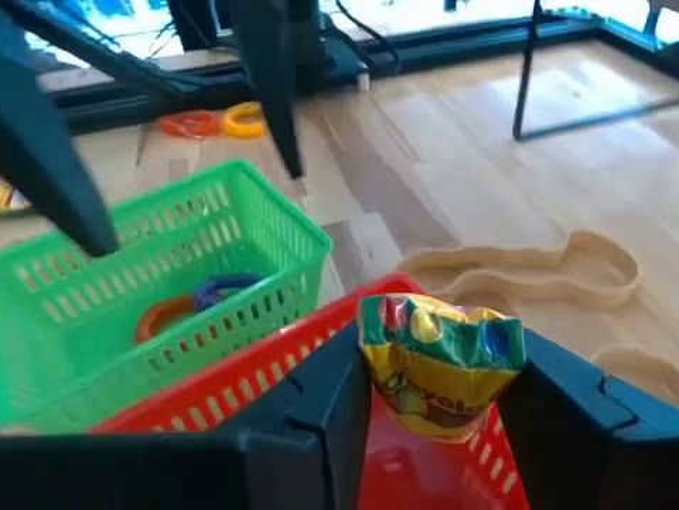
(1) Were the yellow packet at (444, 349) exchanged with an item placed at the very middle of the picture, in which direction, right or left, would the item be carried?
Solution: right
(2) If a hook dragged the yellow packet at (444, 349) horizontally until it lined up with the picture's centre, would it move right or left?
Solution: left
